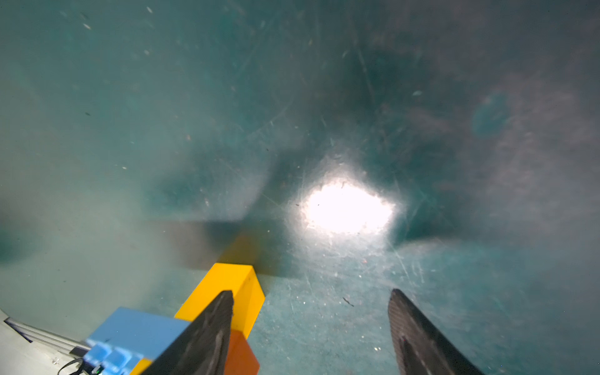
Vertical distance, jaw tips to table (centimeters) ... 3.2
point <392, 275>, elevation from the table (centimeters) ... 0.0
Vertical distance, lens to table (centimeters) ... 8.9
